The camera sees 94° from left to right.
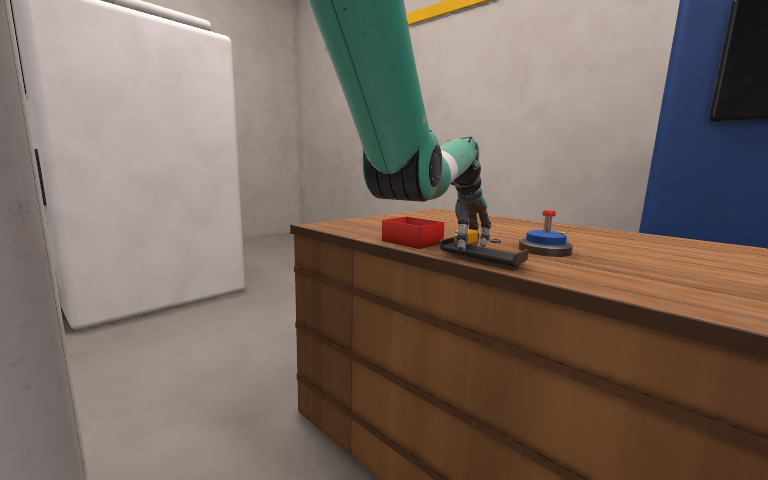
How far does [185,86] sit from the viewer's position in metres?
2.479

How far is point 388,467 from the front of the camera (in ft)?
3.990

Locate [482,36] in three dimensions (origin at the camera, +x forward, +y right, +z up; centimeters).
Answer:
(339.2, 93.4, 193.0)

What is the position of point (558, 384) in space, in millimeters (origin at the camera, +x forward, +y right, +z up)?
(787, 384, -318)

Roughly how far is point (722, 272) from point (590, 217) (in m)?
2.253

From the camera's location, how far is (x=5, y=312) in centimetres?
15.8

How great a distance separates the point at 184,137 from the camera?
2525 mm

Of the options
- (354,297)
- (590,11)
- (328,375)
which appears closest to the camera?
(354,297)

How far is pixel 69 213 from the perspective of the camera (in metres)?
2.138

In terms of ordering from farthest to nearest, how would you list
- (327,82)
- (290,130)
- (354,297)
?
(290,130) > (327,82) > (354,297)

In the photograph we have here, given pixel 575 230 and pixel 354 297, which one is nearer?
pixel 354 297

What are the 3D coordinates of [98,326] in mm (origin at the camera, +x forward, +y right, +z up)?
(2353, -1878, -569)

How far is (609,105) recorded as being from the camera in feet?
9.126

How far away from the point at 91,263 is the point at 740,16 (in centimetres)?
344.7

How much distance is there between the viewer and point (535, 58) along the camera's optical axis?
3.100 meters

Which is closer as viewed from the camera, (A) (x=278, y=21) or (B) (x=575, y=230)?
(B) (x=575, y=230)

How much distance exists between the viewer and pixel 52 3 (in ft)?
6.390

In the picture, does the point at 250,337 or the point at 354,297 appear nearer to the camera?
the point at 354,297

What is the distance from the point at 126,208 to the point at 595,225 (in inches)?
137.39

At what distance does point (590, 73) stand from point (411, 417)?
2.986 m

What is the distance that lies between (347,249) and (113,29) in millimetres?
2197

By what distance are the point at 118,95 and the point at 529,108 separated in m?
3.112

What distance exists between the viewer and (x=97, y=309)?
2.314m
